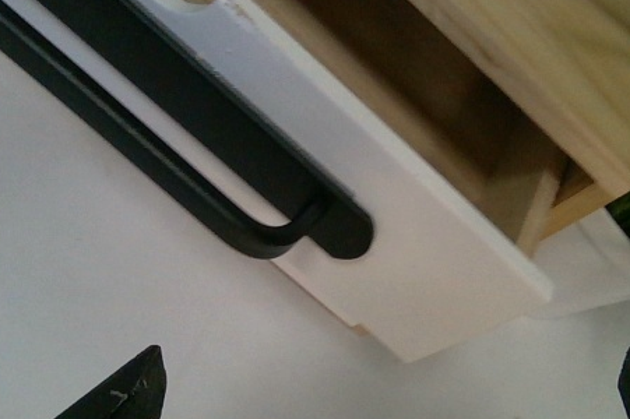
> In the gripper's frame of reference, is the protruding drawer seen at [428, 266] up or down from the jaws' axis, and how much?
It's 35 mm down in the gripper's frame.
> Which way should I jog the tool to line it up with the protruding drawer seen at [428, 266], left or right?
Right.
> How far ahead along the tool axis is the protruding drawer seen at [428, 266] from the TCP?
86 mm in the pointing direction.
